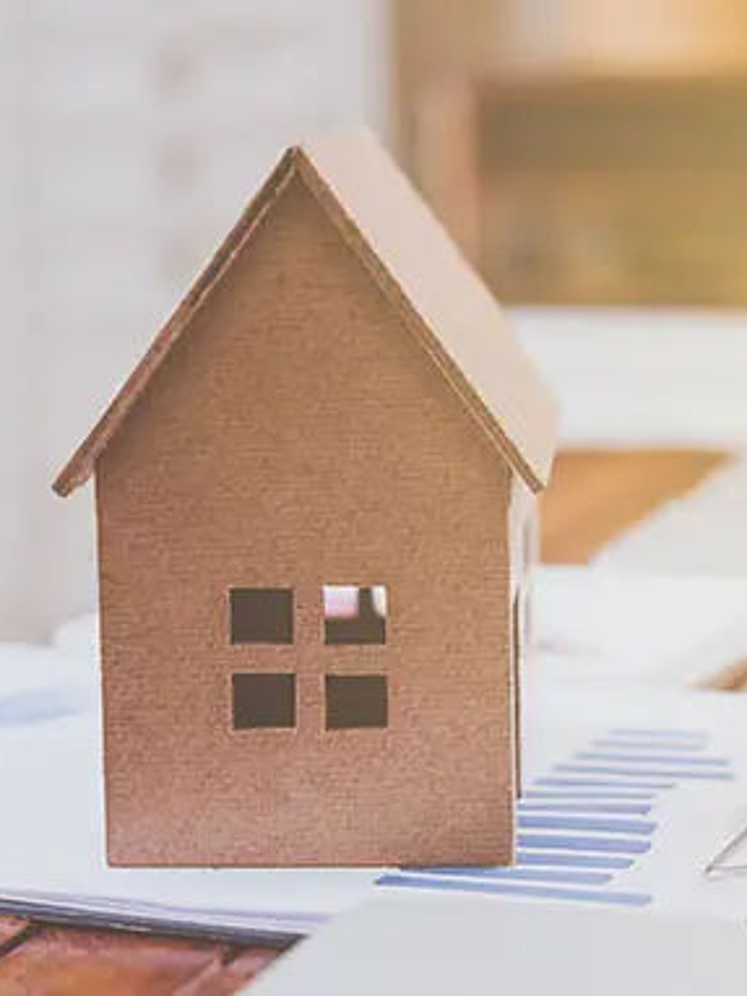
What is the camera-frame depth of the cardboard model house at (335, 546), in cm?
84.9
